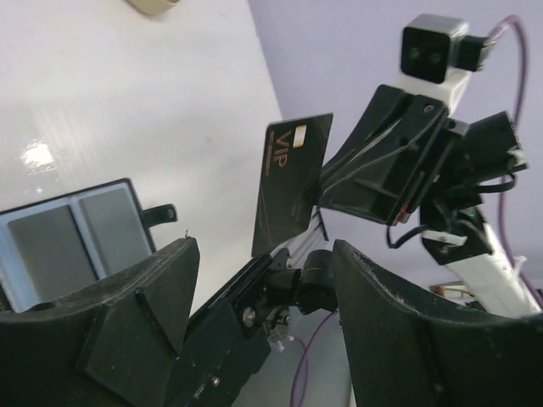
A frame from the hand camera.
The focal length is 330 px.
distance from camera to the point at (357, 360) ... 10 cm
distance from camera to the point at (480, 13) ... 56 cm
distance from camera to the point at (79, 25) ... 35 cm
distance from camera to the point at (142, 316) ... 9 cm
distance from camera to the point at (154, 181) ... 40 cm
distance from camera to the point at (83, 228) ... 31 cm
